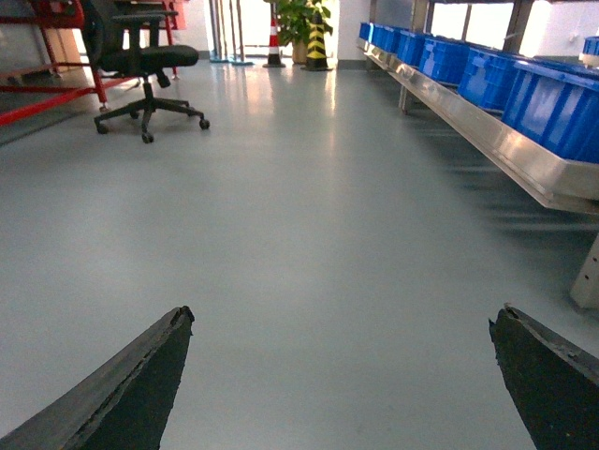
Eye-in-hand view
The z-distance from the camera to the spot at pixel (505,111) is 105.8 centimeters.
Between the spot at pixel (510,388) and the spot at pixel (480,76), the nearer to the camera turns out to be the spot at pixel (510,388).
Looking at the spot at pixel (520,297) and the spot at pixel (564,370), the one further back is the spot at pixel (520,297).
The estimated depth of the spot at pixel (180,309) from the camera is 9.8 centimeters.
The estimated depth of the spot at pixel (584,356) from the camera is 7.7 centimeters.
The straight-line distance between the spot at pixel (505,111) and the spot at pixel (510,388) is 116.2 centimeters.
Straight-line distance, the spot at pixel (520,297) to the spot at pixel (480,76): 76.3 centimeters.
